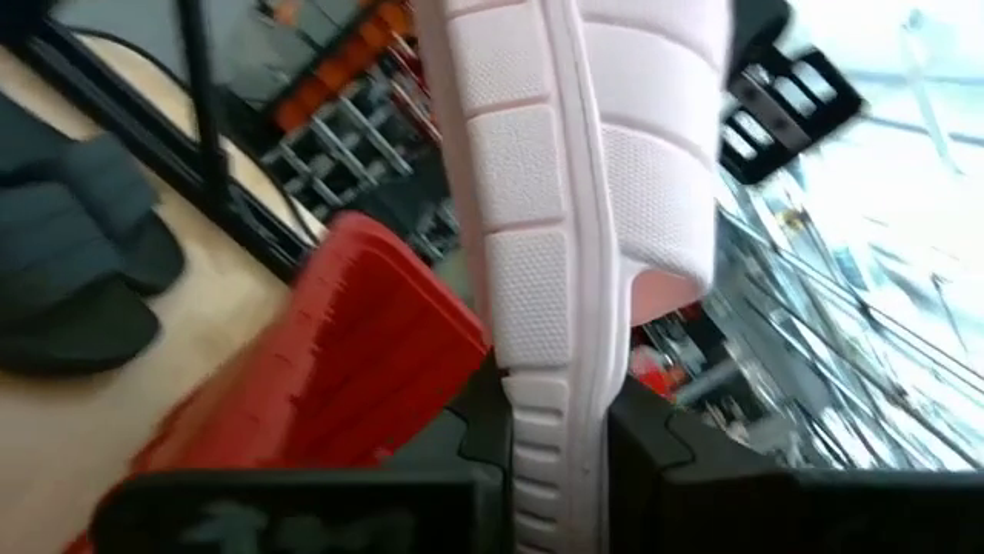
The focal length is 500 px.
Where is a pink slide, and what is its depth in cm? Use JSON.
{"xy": [575, 82], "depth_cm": 8.4}
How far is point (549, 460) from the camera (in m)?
0.079
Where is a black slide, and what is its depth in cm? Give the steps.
Position in the image: (80, 323)
Endpoints: (79, 205), (79, 374)
Apparent size = 374 - 205 = 169 px
Real size ~ 11.5 cm
Depth = focal length * real size / apparent size = 500 * 11.5 / 169 = 34.0 cm
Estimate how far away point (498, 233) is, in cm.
8.4
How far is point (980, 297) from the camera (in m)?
3.711
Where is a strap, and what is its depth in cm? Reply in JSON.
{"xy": [59, 254], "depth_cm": 31.3}
